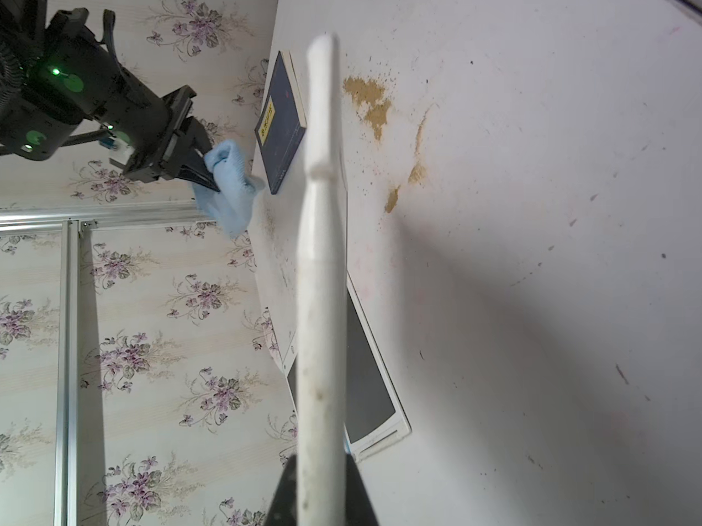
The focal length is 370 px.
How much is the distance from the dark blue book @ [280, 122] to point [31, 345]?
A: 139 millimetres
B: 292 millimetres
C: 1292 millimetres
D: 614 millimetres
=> D
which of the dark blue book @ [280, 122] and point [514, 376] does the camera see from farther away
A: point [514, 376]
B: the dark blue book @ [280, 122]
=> B
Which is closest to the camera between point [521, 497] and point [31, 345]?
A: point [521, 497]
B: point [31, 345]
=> A
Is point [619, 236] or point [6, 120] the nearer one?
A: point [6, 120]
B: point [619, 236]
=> B
